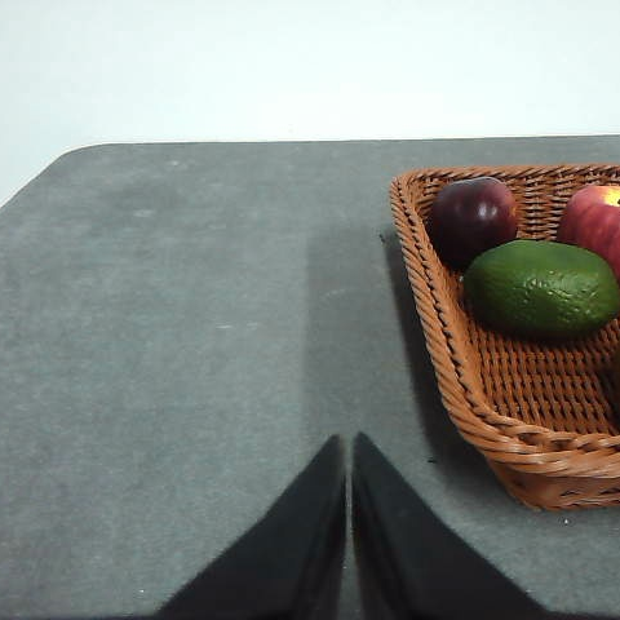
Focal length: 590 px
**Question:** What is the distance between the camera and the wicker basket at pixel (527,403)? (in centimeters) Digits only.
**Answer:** 29.5

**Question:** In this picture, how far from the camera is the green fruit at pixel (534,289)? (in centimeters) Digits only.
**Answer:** 31.1

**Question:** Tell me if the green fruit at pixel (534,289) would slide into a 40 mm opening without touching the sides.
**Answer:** no

